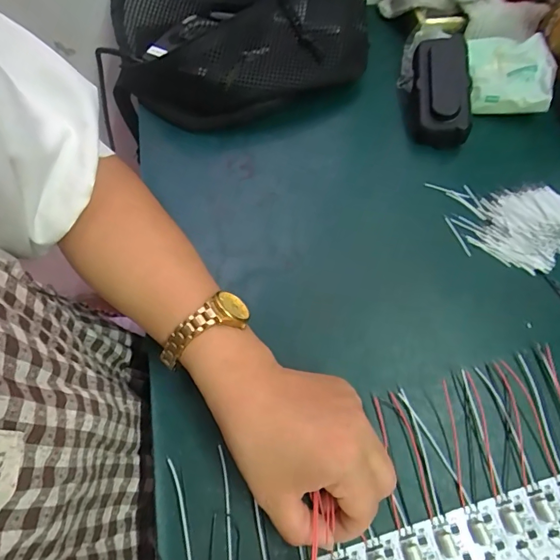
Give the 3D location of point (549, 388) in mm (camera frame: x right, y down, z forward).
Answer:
(192, 77, 291)

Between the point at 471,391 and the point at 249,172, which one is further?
the point at 249,172

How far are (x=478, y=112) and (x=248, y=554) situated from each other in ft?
1.352

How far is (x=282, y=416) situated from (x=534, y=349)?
0.202 m

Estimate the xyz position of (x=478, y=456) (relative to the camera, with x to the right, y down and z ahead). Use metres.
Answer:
(0.133, 0.119, 0.274)

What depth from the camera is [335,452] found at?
8.26 inches

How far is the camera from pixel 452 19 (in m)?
0.407

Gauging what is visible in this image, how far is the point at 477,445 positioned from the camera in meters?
0.278

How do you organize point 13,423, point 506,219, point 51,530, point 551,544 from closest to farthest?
point 13,423 < point 51,530 < point 551,544 < point 506,219

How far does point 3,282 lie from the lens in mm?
212

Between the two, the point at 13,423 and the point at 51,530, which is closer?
the point at 13,423

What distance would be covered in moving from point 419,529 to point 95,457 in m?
0.204

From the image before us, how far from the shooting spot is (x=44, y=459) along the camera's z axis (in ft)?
0.630

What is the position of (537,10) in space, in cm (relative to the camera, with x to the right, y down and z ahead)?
(25.7, -26.9, 40.8)

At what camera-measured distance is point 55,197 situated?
27.1 centimetres

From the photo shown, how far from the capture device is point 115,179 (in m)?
0.302

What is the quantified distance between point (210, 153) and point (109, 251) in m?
0.169

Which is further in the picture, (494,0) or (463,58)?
(494,0)

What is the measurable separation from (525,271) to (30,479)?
35.7cm

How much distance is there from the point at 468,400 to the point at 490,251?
0.414ft

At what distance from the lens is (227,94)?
37.2 cm

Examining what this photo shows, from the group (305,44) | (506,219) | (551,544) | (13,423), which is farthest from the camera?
(305,44)

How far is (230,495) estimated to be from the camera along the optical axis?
10.36 inches
